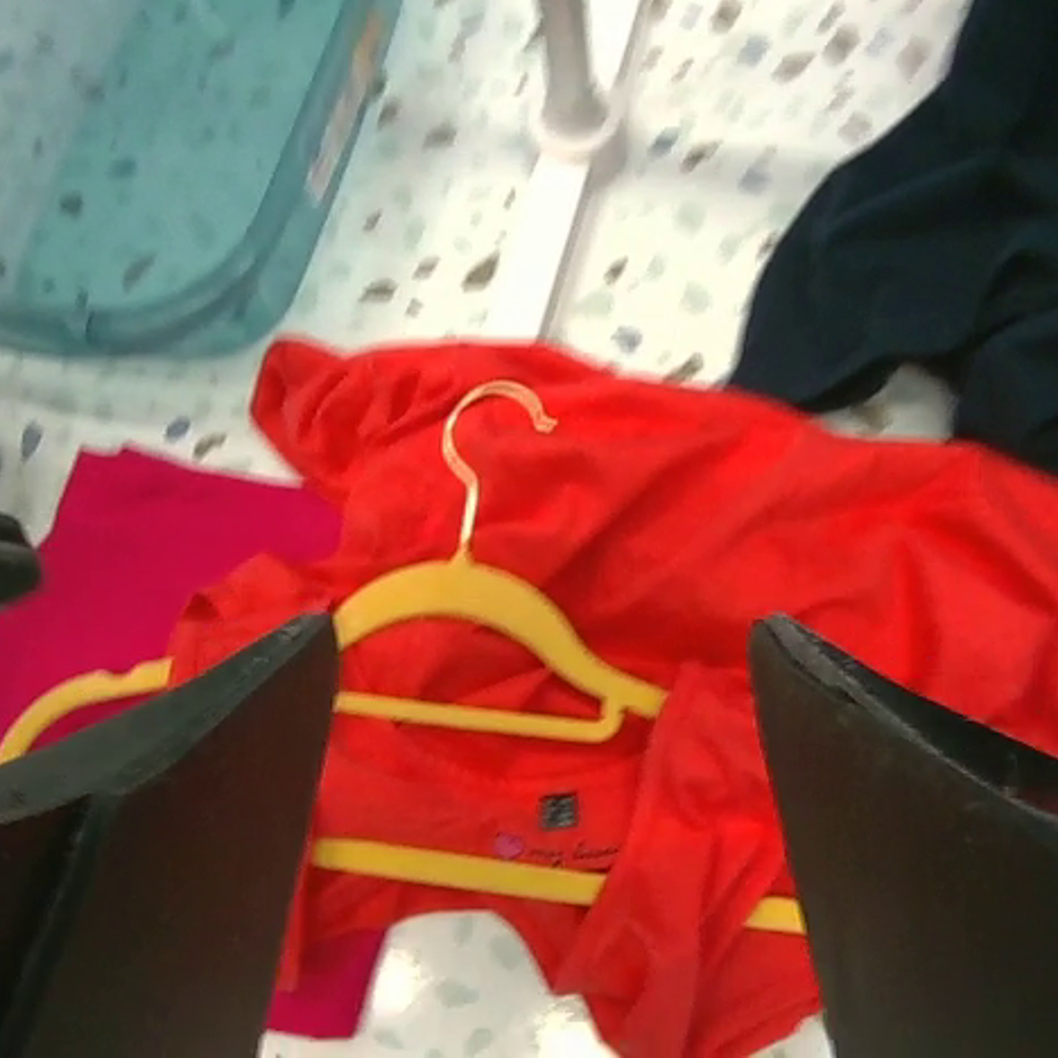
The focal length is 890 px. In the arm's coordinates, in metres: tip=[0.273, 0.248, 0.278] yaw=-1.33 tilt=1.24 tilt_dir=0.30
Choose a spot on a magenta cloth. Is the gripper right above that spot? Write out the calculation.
Magenta cloth: at (150, 527)
Going straight down, the gripper lands at: (637, 773)
Offset right in the image ~ -0.242 m
Offset up in the image ~ 0.123 m
Image right, in the arm's axes = (cos(yaw), sin(yaw)) = (cos(-1.33), sin(-1.33)) = (0.238, -0.971)
Image up, in the arm's axes = (-sin(yaw), cos(yaw)) = (0.971, 0.238)
Move = offset right * image right + offset up * image up = -0.242 * (0.238, -0.971) + 0.123 * (0.971, 0.238) = (0.062, 0.264) m
New position = tip + move = (0.273, 0.248) + (0.062, 0.264) = (0.335, 0.512) m
Distance to move = sqrt(0.062**2 + 0.264**2) = 0.271 m
Lined up (within 0.02 m)? 0.271 >= 0.02, so no
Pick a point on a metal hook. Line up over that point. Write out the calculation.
Metal hook: at (507, 389)
Going straight down, the gripper lands at: (637, 773)
Offset right in the image ~ -0.053 m
Offset up in the image ~ 0.171 m
Image right, in the arm's axes = (cos(yaw), sin(yaw)) = (cos(-1.33), sin(-1.33)) = (0.238, -0.971)
Image up, in the arm's axes = (-sin(yaw), cos(yaw)) = (0.971, 0.238)
Move = offset right * image right + offset up * image up = -0.053 * (0.238, -0.971) + 0.171 * (0.971, 0.238) = (0.153, 0.092) m
New position = tip + move = (0.273, 0.248) + (0.153, 0.092) = (0.426, 0.340) m
Distance to move = sqrt(0.153**2 + 0.092**2) = 0.179 m
Lined up before the move (within 0.02 m)? 0.179 >= 0.02, so no
